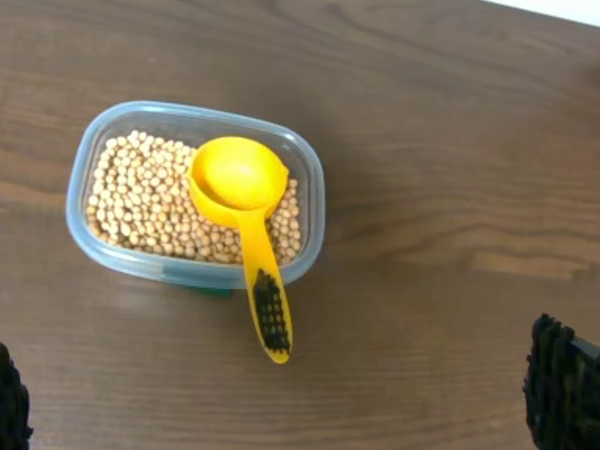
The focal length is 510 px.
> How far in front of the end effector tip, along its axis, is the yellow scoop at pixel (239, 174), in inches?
10.0 in.
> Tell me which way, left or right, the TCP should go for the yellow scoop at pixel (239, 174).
Left.
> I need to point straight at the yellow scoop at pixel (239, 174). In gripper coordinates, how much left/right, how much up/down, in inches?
Left by 0.6 in, then down by 2.2 in.
